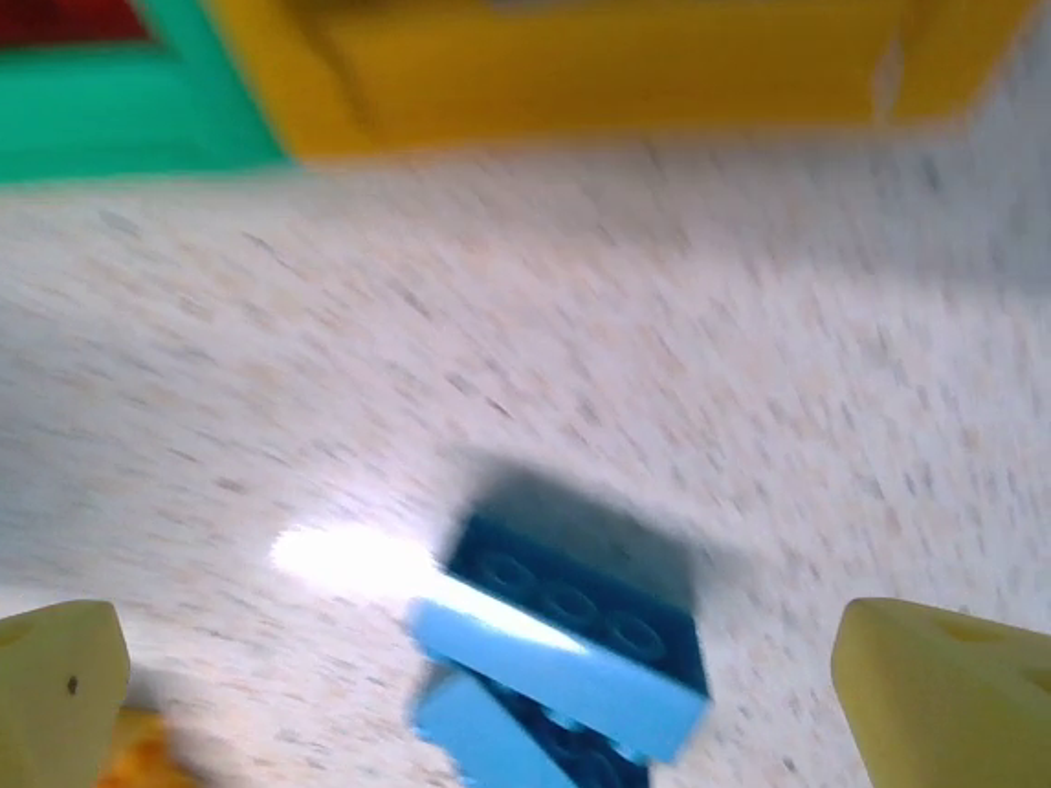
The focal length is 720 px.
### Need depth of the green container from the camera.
The green container lies at roughly 0.133 m from the camera.

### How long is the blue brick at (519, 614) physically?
The overall length of the blue brick at (519, 614) works out to 0.061 m.

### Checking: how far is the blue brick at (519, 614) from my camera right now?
The blue brick at (519, 614) appears at a camera distance of 0.151 m.

